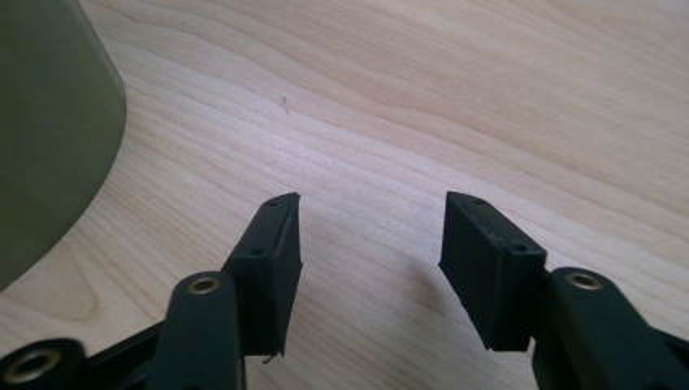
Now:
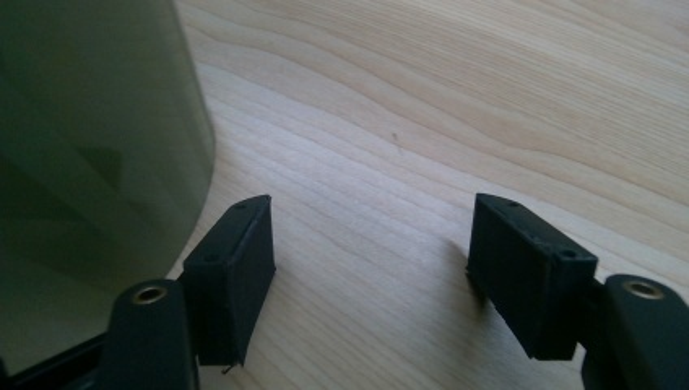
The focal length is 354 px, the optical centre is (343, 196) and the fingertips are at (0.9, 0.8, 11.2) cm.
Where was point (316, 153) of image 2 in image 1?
[214, 117]
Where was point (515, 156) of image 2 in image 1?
[385, 113]
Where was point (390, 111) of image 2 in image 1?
[283, 79]
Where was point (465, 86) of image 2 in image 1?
[352, 55]
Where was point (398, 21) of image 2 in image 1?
out of view
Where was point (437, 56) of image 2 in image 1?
[332, 29]
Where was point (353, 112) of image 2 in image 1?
[250, 81]
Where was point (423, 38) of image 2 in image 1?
[321, 13]
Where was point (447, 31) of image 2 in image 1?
[344, 7]
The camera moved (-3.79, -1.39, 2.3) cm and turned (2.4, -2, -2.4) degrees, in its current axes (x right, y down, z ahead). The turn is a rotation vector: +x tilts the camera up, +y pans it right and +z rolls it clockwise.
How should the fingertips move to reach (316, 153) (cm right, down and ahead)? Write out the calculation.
In image 1: (214, 117)
Lens distortion: small
Corrected for the turn = (214, 117) rotated by (-2.4, 2, 2.4) degrees = (232, 128)
Disparity in x = 232 - 316 = -84 px
Pixels from centre = 232 - 343 = -111 px
Depth = (focal length · move right - pixels from centre · move ahead) / disparity = (354 · (-3.79) - (-111) · 2.3) / (-84) = (-1341.66 - (-255.3)) / (-84) = -1086.36 / (-84) = 12.9 cm
Right of the camera = (x - centre x) · depth / focal length = (316 - 343) · 12.9 / 354 = -1.0 cm
Down from the camera = (y - centre y) · depth / focal length = (153 - 196) · 12.9 / 354 = -1.6 cm
From the fingertips = (right, down, depth) - fingertips = (-1.0, -1.6, 12.9) - (0.9, 0.8, 11.2) = (-1.9, -2.4, 1.7) cm
Between the fingers? no
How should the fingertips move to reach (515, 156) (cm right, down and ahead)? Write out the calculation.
In image 1: (385, 113)
Lens distortion: small
Corrected for the turn = (385, 113) rotated by (-2.4, 2, 2.4) degrees = (400, 130)
Disparity in x = 400 - 515 = -115 px
Pixels from centre = 400 - 343 = 57 px
Depth = (focal length · move right - pixels from centre · move ahead) / disparity = (354 · (-3.79) - 57 · 2.3) / (-115) = (-1341.66 - 131.1) / (-115) = -1472.76 / (-115) = 12.8 cm
Right of the camera = (x - centre x) · depth / focal length = (515 - 343) · 12.8 / 354 = 6.2 cm
Down from the camera = (y - centre y) · depth / focal length = (156 - 196) · 12.8 / 354 = -1.4 cm
From the fingertips = (right, down, depth) - fingertips = (6.2, -1.4, 12.8) - (0.9, 0.8, 11.2) = (5.3, -2.2, 1.6) cm
Between the fingers? no
